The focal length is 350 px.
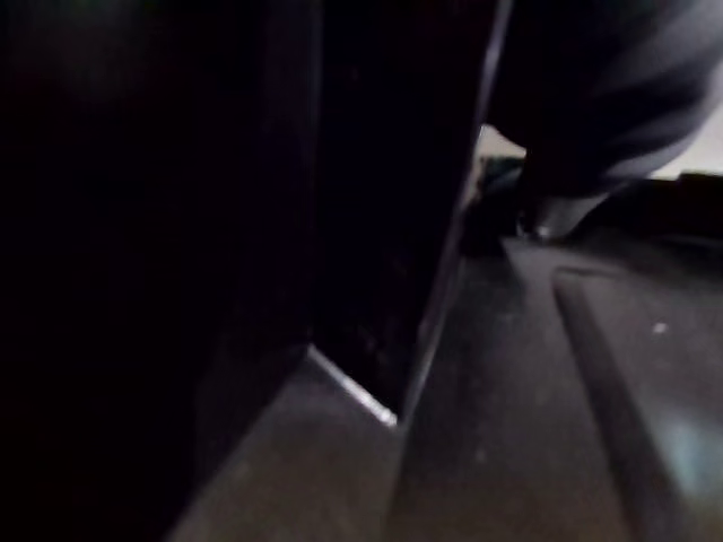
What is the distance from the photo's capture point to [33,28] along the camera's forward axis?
0.198 feet

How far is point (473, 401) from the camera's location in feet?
0.298

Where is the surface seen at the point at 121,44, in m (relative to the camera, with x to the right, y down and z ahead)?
(-0.051, -0.051, 0.073)

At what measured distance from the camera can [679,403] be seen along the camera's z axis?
0.083m

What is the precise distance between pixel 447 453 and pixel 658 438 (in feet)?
0.143

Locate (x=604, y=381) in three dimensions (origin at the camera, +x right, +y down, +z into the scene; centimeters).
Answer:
(5.9, 2.2, 8.8)

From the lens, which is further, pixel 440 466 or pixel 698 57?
pixel 698 57

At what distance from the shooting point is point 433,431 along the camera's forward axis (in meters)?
0.087

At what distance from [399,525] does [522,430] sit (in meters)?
0.034

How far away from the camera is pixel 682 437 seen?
0.076m

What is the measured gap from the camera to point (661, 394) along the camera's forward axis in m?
0.083

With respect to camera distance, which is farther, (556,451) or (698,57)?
(698,57)

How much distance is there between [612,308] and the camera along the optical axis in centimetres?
12.7

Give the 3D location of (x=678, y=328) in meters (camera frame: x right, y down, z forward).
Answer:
(0.106, 0.012, 0.120)

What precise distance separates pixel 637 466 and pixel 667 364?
1.48 inches

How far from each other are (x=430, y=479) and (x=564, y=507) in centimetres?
2.5

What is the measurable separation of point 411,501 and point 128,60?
0.115m

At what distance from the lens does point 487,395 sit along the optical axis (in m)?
0.091

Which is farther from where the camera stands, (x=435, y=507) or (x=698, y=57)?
(x=698, y=57)

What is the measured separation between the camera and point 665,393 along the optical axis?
84 mm
